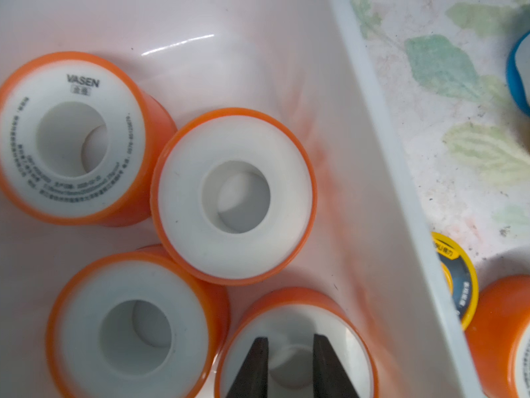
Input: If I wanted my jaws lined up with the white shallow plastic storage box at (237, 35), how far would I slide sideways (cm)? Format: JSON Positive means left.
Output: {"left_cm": 2.9}
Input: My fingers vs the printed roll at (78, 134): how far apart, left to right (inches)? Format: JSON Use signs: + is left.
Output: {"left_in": 4.1}
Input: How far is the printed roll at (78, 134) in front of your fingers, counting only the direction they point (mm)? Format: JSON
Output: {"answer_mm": 51}
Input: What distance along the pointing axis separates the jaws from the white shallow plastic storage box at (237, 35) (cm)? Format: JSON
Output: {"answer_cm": 8.6}
